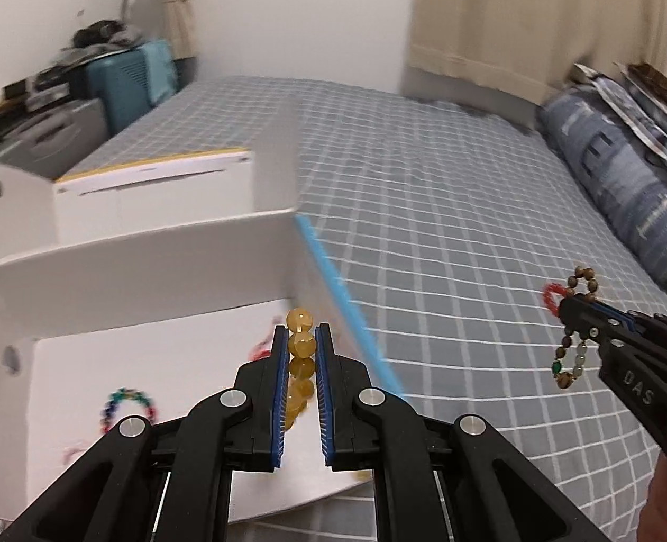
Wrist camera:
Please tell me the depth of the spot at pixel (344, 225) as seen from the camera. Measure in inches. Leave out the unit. 20.2
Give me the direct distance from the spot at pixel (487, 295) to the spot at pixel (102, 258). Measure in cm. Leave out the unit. 46.9
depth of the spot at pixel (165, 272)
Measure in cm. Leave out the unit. 28.1
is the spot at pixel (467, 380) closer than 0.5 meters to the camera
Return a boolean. true
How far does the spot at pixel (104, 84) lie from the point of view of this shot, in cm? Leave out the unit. 68.4
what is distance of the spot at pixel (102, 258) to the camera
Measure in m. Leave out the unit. 0.240
